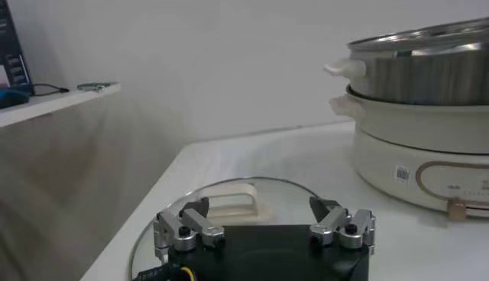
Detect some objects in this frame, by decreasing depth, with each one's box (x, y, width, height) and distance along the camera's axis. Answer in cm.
clear glass lid: [129, 177, 189, 102], 32.9 cm
white electric cooker: [325, 18, 164, 202], 28.8 cm
stainless steel steamer pot: [325, 18, 164, 87], 25.6 cm

